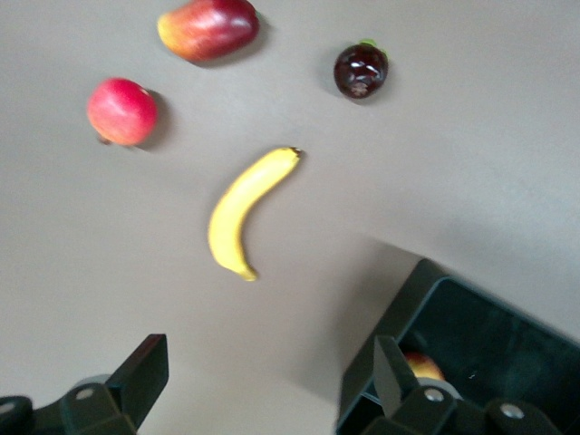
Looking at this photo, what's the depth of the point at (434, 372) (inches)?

17.2 inches.

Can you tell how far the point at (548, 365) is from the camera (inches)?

18.5 inches.

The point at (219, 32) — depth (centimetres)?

39.6 centimetres.

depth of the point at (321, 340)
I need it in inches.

20.0 inches.

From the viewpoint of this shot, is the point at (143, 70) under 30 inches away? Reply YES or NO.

YES.

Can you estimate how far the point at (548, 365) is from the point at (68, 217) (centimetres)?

71.0 centimetres.

